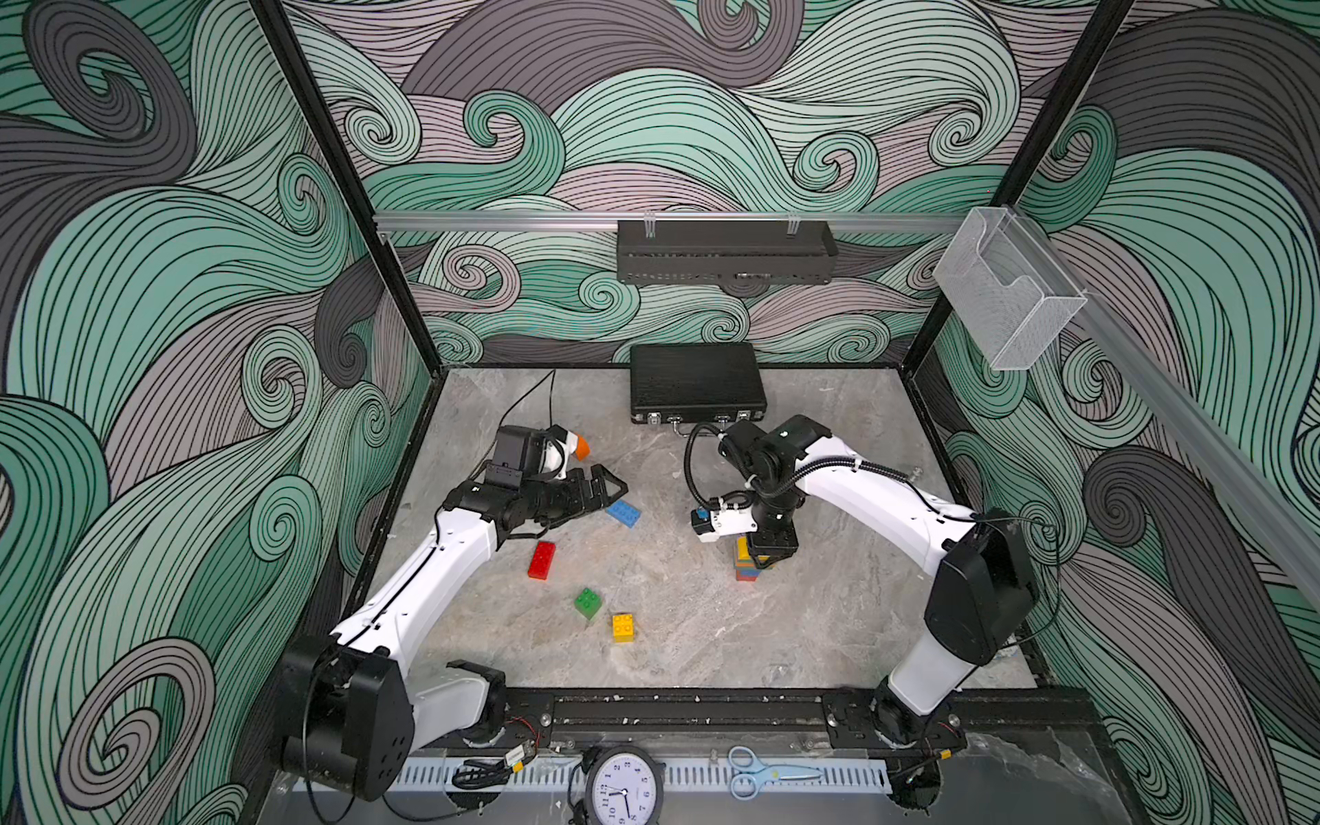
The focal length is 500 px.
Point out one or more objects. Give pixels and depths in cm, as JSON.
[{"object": "yellow square lego brick", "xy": [623, 625], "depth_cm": 80.7}, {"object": "black hard case", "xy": [667, 381], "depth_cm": 112.6}, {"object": "black base rail", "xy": [777, 707], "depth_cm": 76.9}, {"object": "white perforated cable strip", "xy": [702, 775], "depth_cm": 71.1}, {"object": "red long lego brick", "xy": [544, 552], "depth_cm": 90.9}, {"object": "white analog clock", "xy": [625, 785], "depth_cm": 67.9}]
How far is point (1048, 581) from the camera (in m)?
0.853
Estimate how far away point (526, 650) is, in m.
0.819
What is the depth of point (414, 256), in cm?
105.2
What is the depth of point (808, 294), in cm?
113.2
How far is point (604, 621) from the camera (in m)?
0.848
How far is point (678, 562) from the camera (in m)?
0.917
